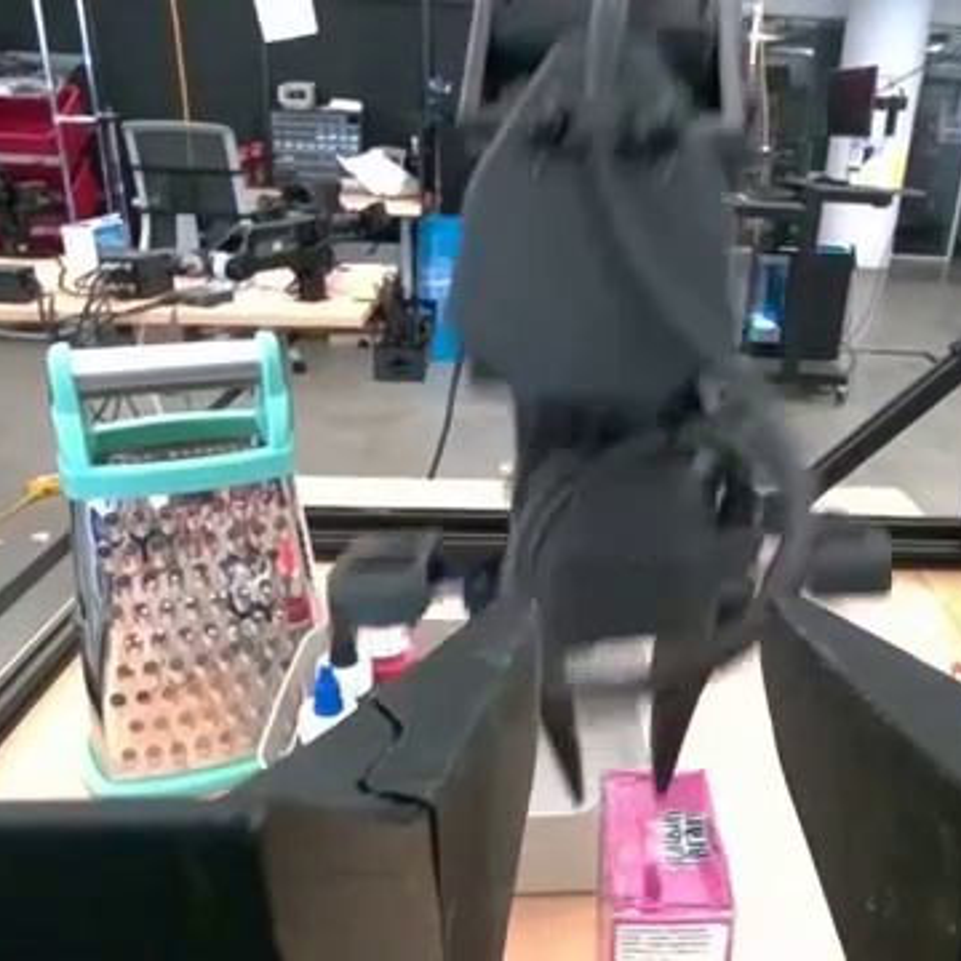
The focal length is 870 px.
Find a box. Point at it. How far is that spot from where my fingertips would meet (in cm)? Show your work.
Where the fingertips would meet: at (658, 639), depth ≈ 11.0 cm
Box: at (663, 852), depth ≈ 30.7 cm
Ahead = object depth - fingertip depth = 30.7 - 11.0 = 19.7 cm
Right of the fingertips ≈ 2.0 cm
Down from the fingertips ≈ 11.1 cm
Total distance = sqrt(ahead^2 + right^2 + down^2) = sqrt(19.7^2 + 2.0^2 + 11.1^2) = 22.7 cm
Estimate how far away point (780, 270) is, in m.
4.08
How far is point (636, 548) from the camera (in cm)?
21.8
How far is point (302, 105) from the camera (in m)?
4.21
